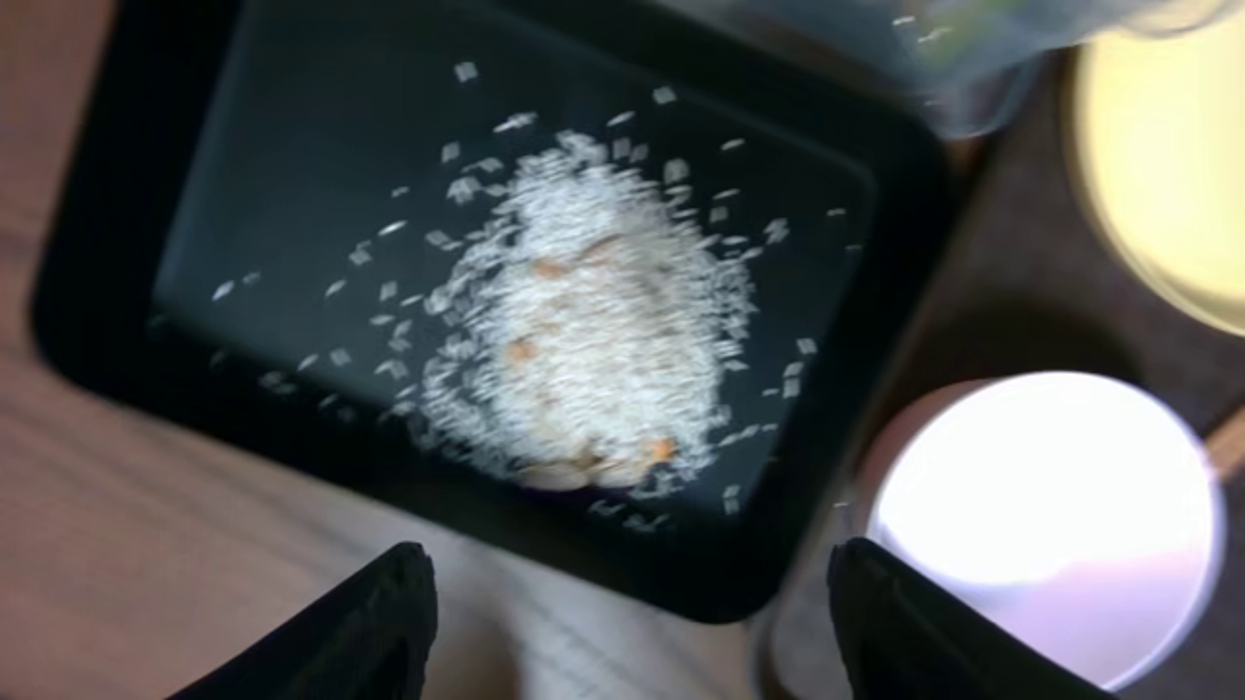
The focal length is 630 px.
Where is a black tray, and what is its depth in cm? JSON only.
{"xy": [283, 105], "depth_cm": 23.6}
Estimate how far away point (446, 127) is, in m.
0.237
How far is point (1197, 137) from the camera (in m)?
0.241
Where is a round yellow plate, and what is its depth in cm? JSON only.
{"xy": [1156, 115], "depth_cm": 23.9}
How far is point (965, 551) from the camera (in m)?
0.261
